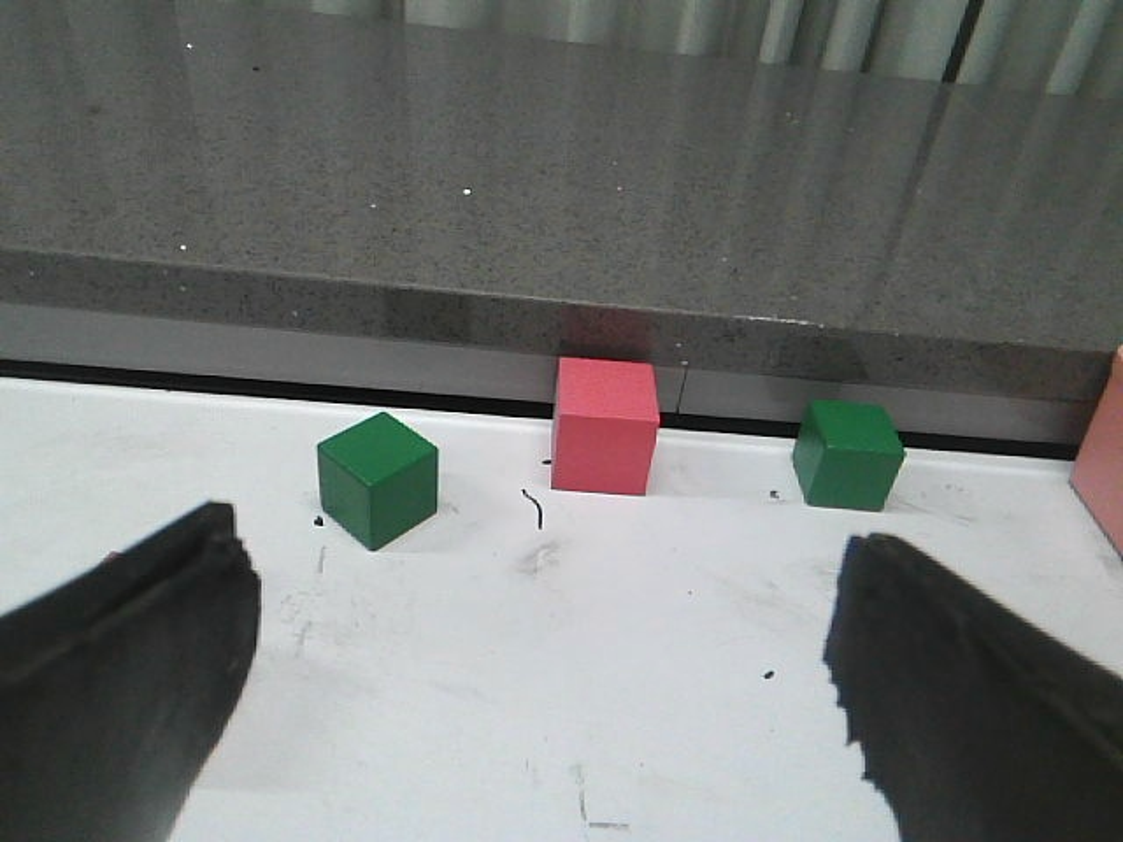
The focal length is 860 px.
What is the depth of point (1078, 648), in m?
0.470
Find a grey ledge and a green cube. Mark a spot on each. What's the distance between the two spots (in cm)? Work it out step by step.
Grey ledge: pixel (527, 195), depth ≈ 65.6 cm
Green cube: pixel (376, 479), depth ≈ 45.2 cm
Gap across the image ≈ 20.6 cm
Depth gap = 65.6 - 45.2 = 20.4 cm
Distance = √(gap across the image² + depth gap²) = √(20.6² + 20.4²) = 29.0 cm
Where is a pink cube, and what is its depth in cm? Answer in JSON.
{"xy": [606, 421], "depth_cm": 49.9}
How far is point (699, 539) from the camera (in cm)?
50.8
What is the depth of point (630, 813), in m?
0.372
